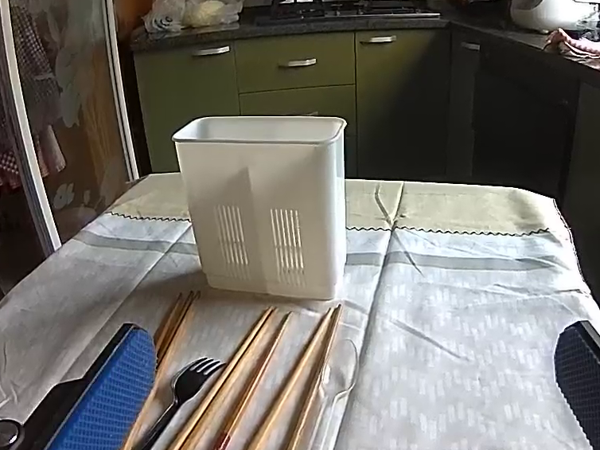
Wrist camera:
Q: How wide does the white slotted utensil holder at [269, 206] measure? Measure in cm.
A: 14.3 cm
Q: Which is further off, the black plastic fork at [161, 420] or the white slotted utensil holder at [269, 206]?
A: The white slotted utensil holder
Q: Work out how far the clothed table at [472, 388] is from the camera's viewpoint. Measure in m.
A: 0.347 m
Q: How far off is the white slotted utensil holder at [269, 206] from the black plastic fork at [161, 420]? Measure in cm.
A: 19.6 cm
